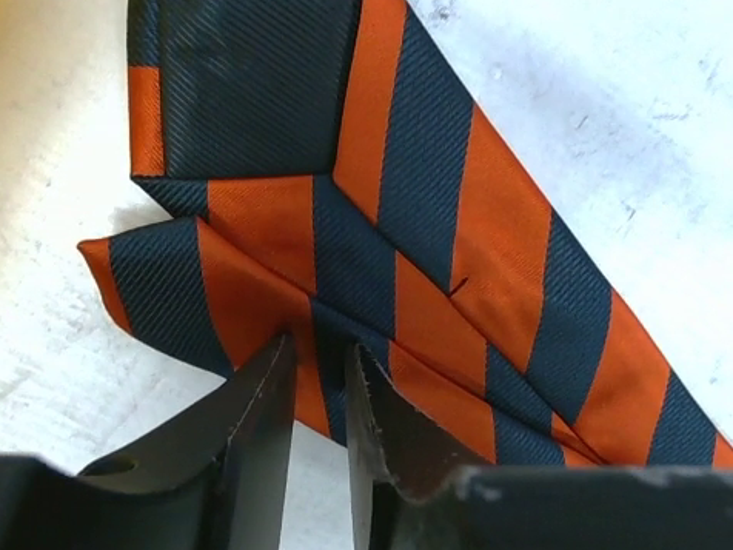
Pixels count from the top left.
i need the depth for the surface at (294,173)
1) 0.205 m 2) 0.092 m 3) 0.304 m 4) 0.138 m
4
i need the depth for the surface at (378,262)
1) 0.145 m 2) 0.082 m
1
i need the depth for the surface at (304,97)
1) 0.089 m 2) 0.132 m
2
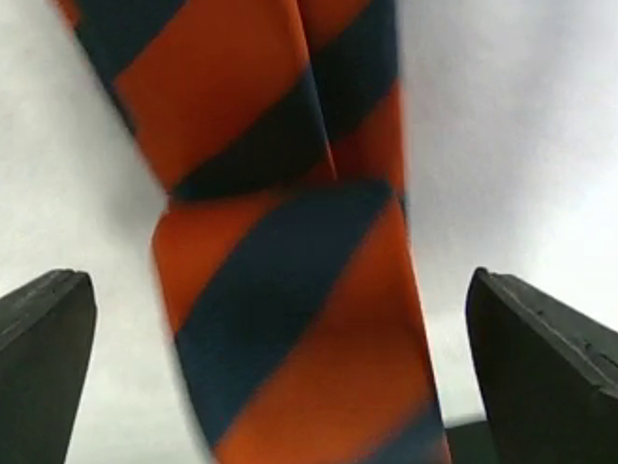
i need the depth for the surface at (64,374)
1) 0.065 m 2) 0.033 m 3) 0.128 m 4) 0.017 m
3
i need the depth for the surface at (337,457)
1) 0.261 m 2) 0.138 m
2
i need the depth for the surface at (380,233)
1) 0.061 m 2) 0.029 m 3) 0.127 m 4) 0.014 m
3
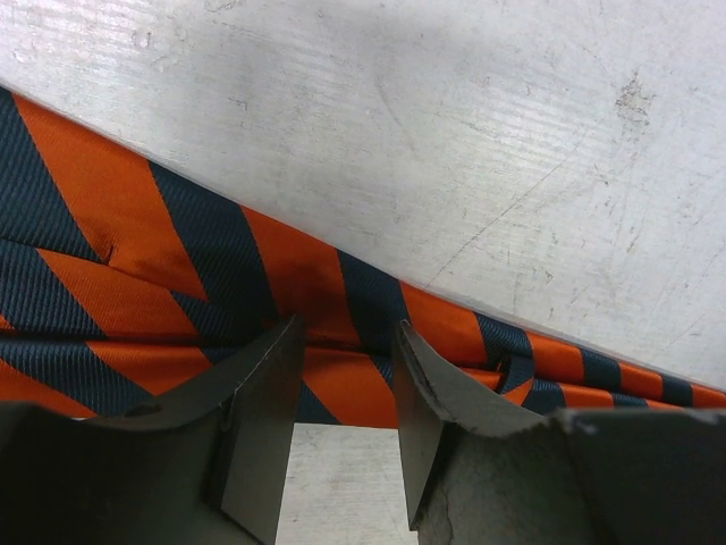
i need the depth for the surface at (188,130)
1) 0.183 m 2) 0.120 m 3) 0.280 m
2
i need the depth for the surface at (397,287)
1) 0.073 m 2) 0.157 m
2
i need the depth for the surface at (280,75)
1) 0.174 m 2) 0.121 m
2
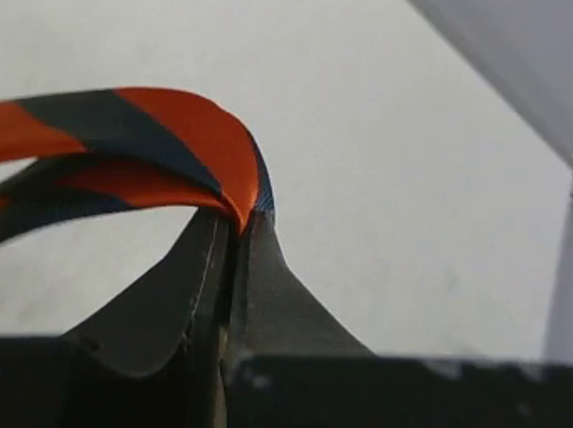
i need the depth for the surface at (484,282)
1) 1.677 m 2) 7.521 m 3) 0.792 m 4) 3.552 m
3
i need the depth for the surface at (135,259)
1) 1.559 m 2) 0.862 m 3) 0.477 m 4) 2.818 m
3
i need the depth for the surface at (392,336)
1) 0.419 m 2) 0.160 m 3) 0.259 m 4) 0.678 m
4
